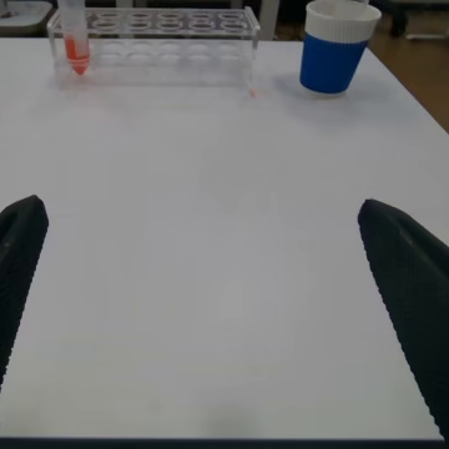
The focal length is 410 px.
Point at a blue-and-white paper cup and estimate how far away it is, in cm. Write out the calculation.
Pixel: (341, 19)
Edges: (304, 43), (363, 49)
Apparent size = √((363 - 304)² + (49 - 43)²) = 59 px
Physical size ≈ 6.3 cm
Distance from the camera = focal length · physical size / apparent size = 410 · 6.3 / 59 = 43.8 cm
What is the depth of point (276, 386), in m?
0.23
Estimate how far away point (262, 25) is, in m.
1.69
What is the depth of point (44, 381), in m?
0.23
